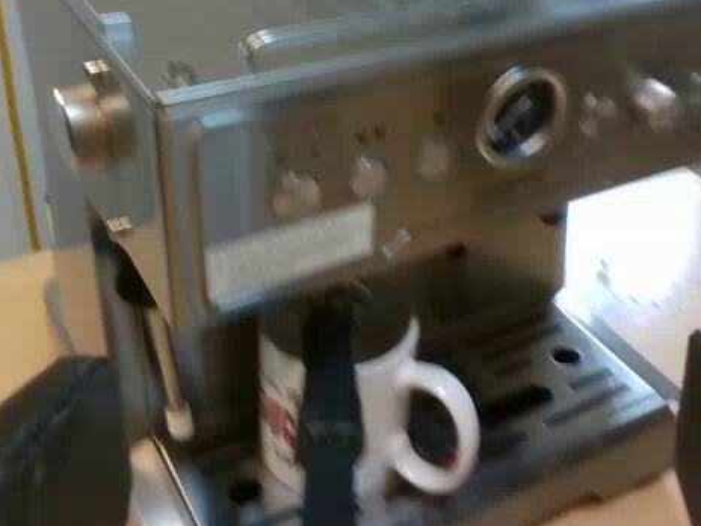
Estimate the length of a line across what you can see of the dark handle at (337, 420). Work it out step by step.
Real size ≈ 2.3 cm
Endpoints: (299, 420), (361, 420)
Size in the image = 361 - 299 = 62 px
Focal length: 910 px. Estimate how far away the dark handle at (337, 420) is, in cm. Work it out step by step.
Distance = focal length * real size / size in the image = 910 * 2.3 / 62 = 33.8 cm
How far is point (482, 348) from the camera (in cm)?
58.6
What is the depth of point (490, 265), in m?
0.59
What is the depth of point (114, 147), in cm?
35.2
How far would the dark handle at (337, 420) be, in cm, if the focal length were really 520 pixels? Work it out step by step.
Distance = focal length * real size / size in the image = 520 * 2.3 / 62 = 19.3 cm
